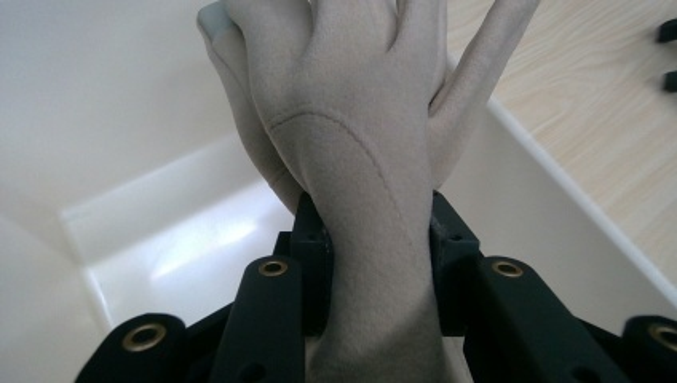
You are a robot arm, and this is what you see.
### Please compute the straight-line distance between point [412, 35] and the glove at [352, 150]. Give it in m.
My estimate is 0.042m.

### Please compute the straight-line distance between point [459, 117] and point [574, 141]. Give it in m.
My estimate is 0.281m.

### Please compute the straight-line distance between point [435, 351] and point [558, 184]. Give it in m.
My estimate is 0.292m.

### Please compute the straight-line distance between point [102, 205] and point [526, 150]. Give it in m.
My estimate is 0.353m.

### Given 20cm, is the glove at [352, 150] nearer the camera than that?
Yes.

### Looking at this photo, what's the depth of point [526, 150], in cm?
Roughly 31.6cm.

